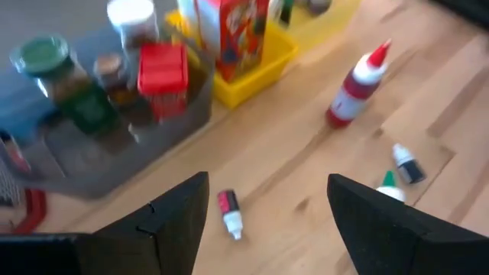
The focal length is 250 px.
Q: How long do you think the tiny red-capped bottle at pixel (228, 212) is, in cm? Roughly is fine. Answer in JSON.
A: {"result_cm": 5}
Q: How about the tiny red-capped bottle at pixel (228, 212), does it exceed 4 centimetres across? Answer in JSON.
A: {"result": false}
